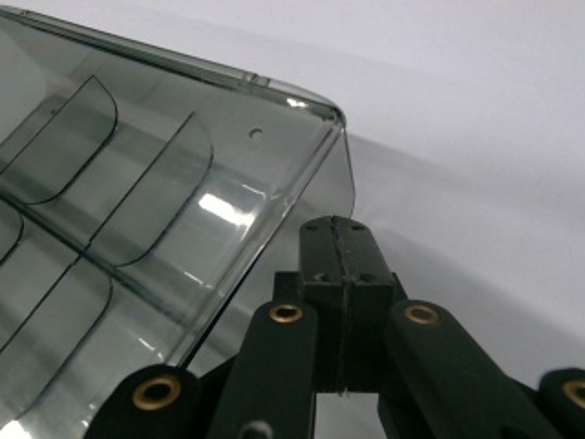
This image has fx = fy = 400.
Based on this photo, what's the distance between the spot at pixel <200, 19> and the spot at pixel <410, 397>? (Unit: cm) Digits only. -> 21.2
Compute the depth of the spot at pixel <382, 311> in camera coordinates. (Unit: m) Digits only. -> 0.074
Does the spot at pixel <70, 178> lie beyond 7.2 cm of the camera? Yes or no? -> Yes
